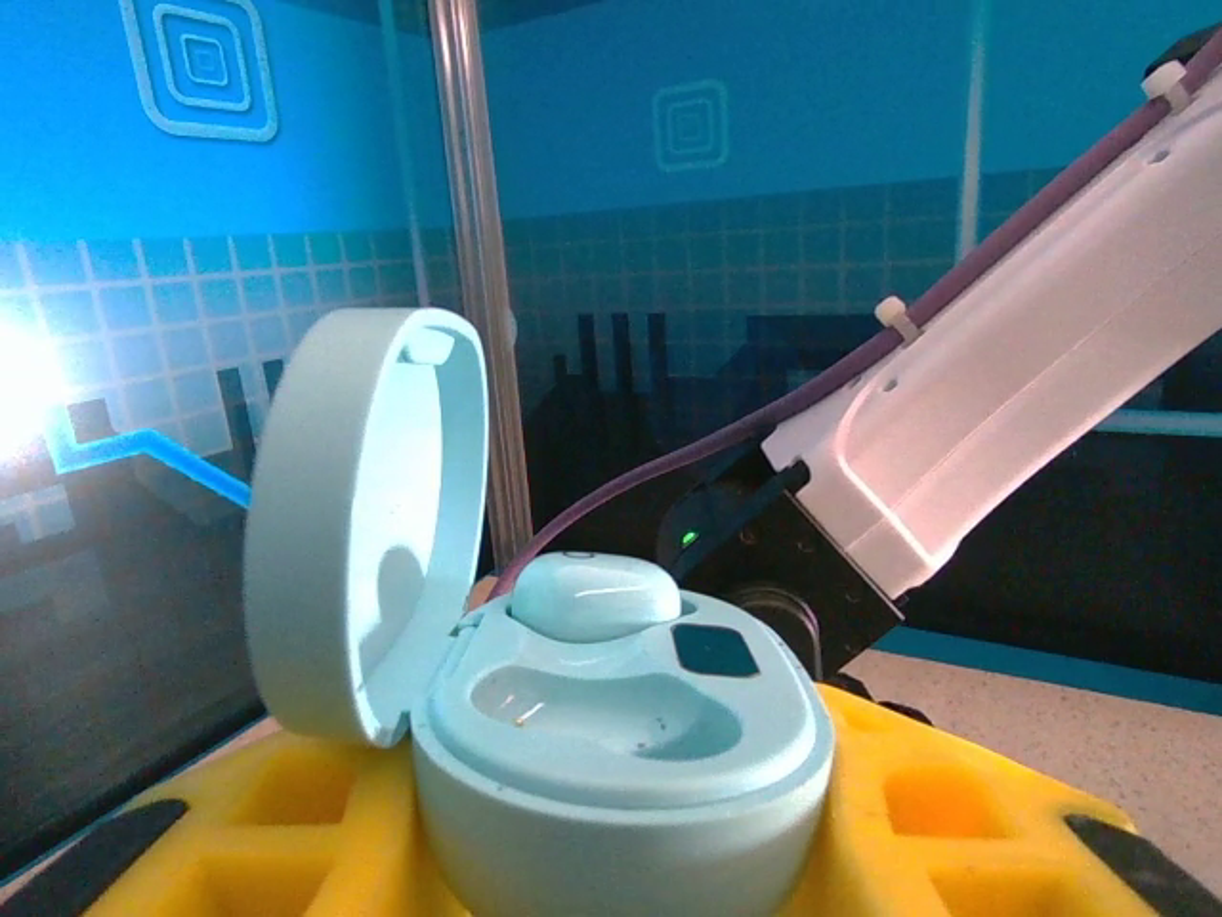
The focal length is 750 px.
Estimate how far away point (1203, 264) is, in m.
0.199
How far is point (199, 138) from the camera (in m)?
0.579
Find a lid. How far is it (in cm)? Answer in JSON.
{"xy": [409, 434], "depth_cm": 8.4}
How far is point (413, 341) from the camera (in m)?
0.070
